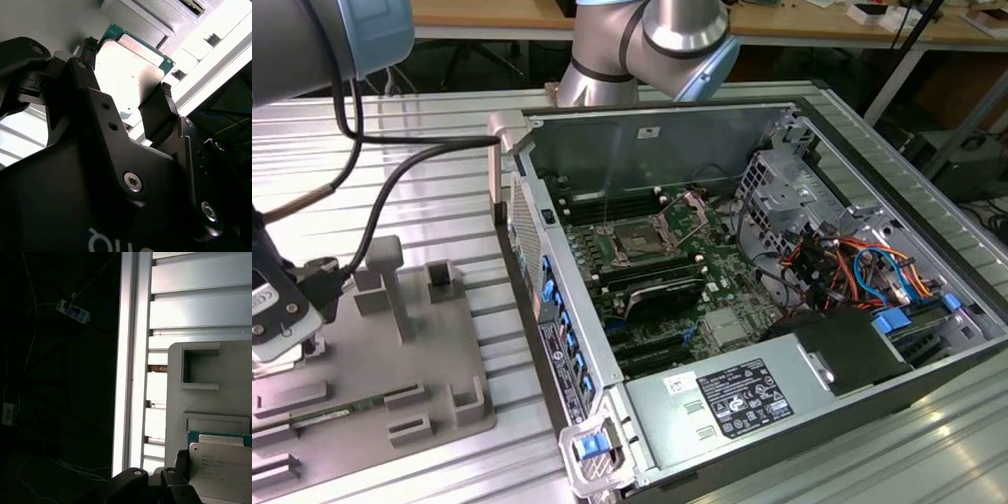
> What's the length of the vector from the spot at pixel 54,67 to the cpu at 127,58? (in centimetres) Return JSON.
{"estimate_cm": 5.3}
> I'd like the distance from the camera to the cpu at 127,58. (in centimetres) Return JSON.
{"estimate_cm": 14.9}
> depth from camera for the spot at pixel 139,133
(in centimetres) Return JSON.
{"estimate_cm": 26.7}
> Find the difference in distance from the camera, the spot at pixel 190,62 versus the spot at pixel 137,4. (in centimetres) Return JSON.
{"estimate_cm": 5.0}
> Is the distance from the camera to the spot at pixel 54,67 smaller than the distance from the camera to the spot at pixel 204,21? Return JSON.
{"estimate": true}
